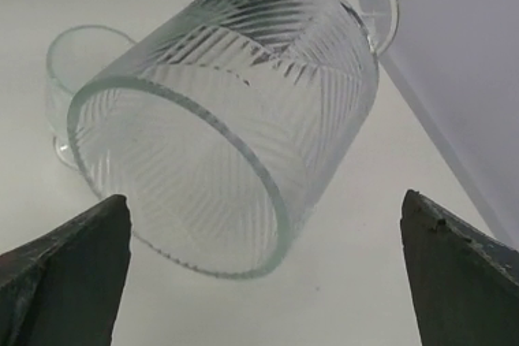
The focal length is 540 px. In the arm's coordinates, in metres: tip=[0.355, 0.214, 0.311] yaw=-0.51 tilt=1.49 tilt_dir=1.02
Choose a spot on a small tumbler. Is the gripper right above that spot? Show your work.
Small tumbler: at (224, 119)
Going straight down, the gripper lands at: (267, 209)
Offset right in the image ≈ -0.021 m
Offset up in the image ≈ 0.008 m
Image right, in the arm's axes = (cos(yaw), sin(yaw)) = (cos(-0.51), sin(-0.51)) = (0.873, -0.488)
Image up, in the arm's axes = (-sin(yaw), cos(yaw)) = (0.488, 0.873)
Move = offset right · image right + offset up · image up = -0.021 · (0.873, -0.488) + 0.008 · (0.488, 0.873) = (-0.014, 0.017) m
Goal = tip + move = (0.355, 0.214) + (-0.014, 0.017) = (0.341, 0.231) m
Distance to move = √((-0.014)² + 0.017²) = 0.022 m
Lined up (within 0.02 m)? 0.022 ≥ 0.02, so no
